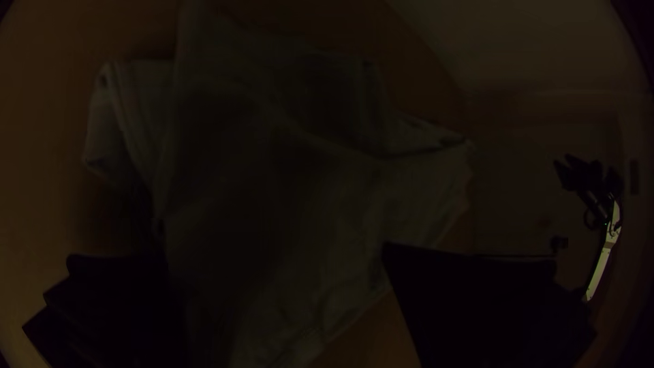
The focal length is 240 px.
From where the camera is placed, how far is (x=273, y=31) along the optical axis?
0.436 feet

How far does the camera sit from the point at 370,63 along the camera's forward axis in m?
0.21

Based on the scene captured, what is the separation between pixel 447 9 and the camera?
0.31 metres

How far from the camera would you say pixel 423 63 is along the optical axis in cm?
35.0

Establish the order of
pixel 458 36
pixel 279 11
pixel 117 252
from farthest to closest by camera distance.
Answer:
pixel 458 36
pixel 279 11
pixel 117 252

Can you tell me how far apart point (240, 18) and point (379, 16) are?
0.23 meters

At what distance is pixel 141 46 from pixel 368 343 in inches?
11.62

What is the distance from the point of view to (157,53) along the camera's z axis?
0.274ft

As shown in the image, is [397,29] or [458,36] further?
[458,36]

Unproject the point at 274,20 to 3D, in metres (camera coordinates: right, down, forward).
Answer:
(-0.026, -0.117, 0.133)

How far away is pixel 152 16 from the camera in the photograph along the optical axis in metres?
0.08

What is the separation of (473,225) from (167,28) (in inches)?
35.07

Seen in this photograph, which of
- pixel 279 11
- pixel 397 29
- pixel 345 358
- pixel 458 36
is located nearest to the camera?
pixel 279 11

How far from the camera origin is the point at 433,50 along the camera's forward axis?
1.430ft

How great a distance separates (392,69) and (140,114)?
0.867 feet

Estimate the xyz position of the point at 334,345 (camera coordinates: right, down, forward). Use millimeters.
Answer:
(18, 130, 160)

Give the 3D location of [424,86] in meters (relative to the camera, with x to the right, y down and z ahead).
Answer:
(0.185, -0.165, 0.332)

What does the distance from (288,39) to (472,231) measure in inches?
30.78

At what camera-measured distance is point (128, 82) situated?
7.5cm

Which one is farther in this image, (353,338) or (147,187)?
(353,338)

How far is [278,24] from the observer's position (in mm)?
136

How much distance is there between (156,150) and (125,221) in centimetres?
3.4
